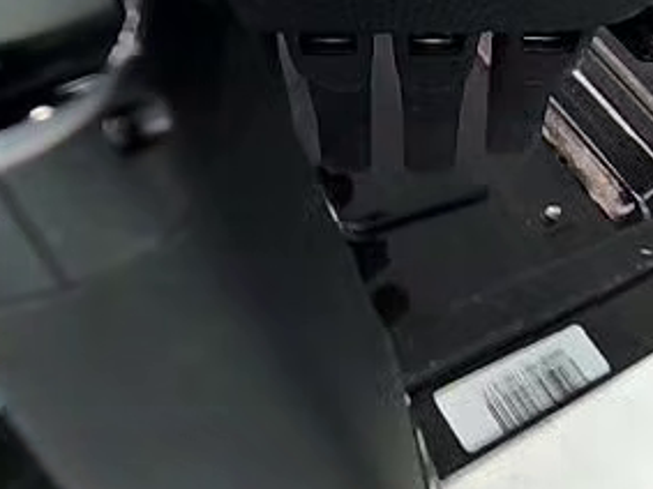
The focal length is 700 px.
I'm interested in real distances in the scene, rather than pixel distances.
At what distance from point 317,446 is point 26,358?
25mm

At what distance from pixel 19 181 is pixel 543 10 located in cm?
5.6

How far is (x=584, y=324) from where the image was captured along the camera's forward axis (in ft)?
0.63

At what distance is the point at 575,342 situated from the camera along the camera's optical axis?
0.18 m

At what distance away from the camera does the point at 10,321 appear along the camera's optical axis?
4.9 centimetres

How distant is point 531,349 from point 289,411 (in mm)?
134

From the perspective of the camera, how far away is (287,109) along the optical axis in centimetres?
6.3

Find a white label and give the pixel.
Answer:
[522,386]

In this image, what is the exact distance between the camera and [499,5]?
7.4 cm

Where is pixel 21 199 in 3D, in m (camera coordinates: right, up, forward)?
(-0.019, 0.003, 0.045)

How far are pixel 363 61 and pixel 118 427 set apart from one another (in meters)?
0.09

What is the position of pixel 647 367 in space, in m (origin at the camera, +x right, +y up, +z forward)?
(0.089, -0.035, 0.186)

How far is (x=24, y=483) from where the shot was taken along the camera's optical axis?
4.22 inches

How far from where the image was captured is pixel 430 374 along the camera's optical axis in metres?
0.17

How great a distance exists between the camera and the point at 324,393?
6.2 centimetres
